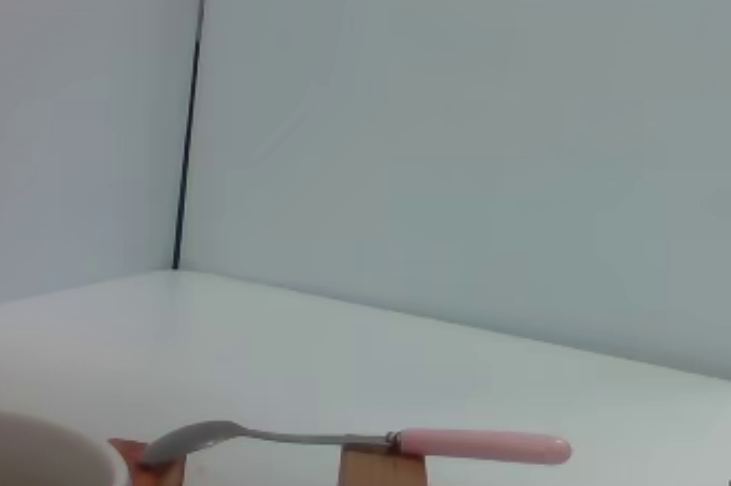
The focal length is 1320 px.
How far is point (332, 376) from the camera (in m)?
0.68
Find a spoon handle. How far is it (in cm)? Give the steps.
Location: (521, 448)
Edges: (395, 441), (571, 450)
Span in the image = √((571 − 395)² + (450 − 441)²) = 176 px
True span ≈ 6.3 cm
Distance = focal length × true span ÷ span in the image = 1320 × 6.3 ÷ 176 = 47.2 cm
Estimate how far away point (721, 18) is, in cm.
77.6
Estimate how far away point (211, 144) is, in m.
0.91
